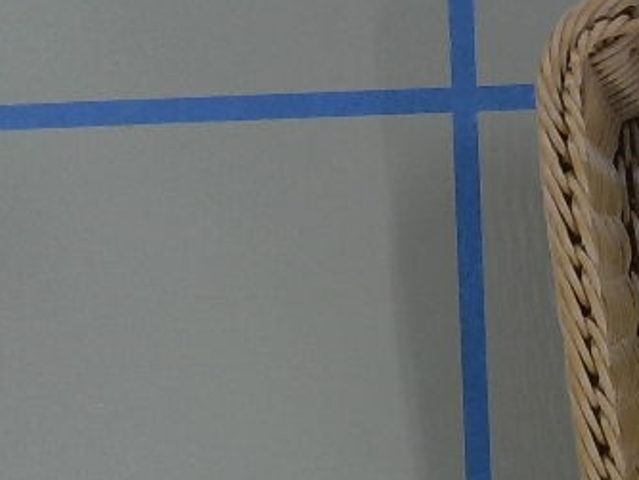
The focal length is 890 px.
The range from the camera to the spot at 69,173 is 37.1 centimeters.
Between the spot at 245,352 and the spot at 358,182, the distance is 8.2 centimeters.
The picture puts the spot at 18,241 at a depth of 37.1 centimeters.
